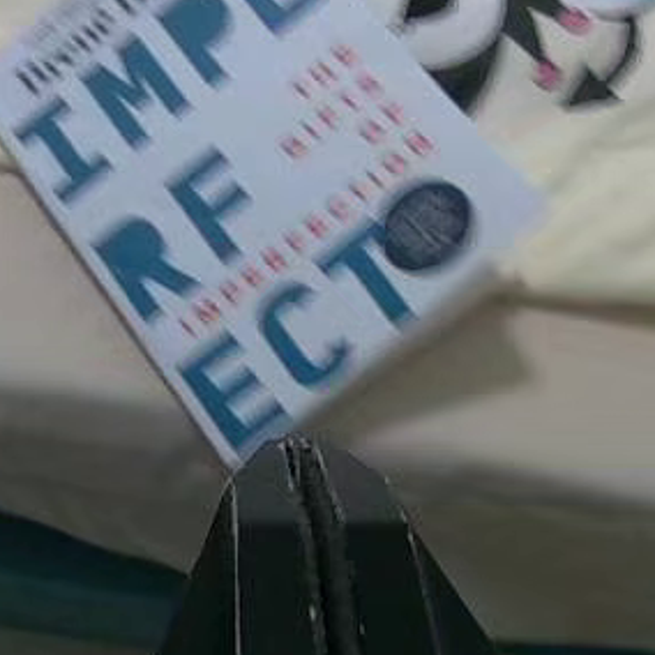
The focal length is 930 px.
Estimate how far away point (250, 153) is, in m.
0.353
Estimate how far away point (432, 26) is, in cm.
39.3
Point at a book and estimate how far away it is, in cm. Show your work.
Pixel: (252, 254)
Edge pixels: (91, 270), (390, 31)
Span in pixels = √((390 − 91)² + (270 − 31)²) = 383 px
Physical span ≈ 14.5 cm
Distance from the camera = focal length × physical span ÷ span in pixels = 930 × 14.5 ÷ 383 = 35.2 cm
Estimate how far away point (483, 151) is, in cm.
32.0
